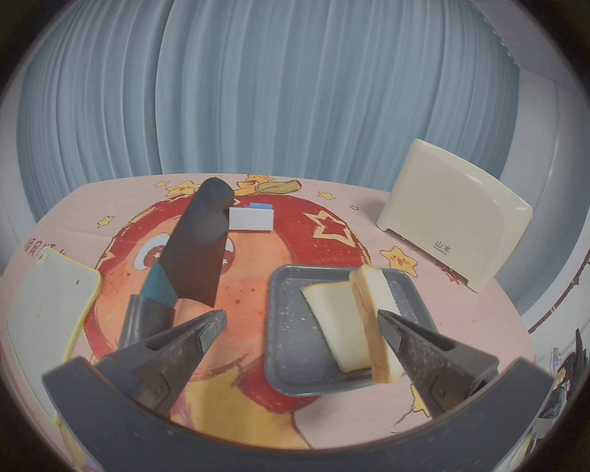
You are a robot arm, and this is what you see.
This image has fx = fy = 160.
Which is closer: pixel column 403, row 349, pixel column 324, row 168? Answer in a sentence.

That's pixel column 403, row 349.

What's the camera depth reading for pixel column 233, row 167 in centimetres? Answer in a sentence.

I'd estimate 82.4 centimetres.

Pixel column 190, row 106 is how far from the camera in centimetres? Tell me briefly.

57.5 centimetres or so.

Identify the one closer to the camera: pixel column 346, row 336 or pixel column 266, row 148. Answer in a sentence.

Pixel column 346, row 336 is closer.

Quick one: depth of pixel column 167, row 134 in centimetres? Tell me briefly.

61.7 centimetres from the camera.

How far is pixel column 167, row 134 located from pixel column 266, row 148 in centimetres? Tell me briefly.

Approximately 55.0 centimetres.

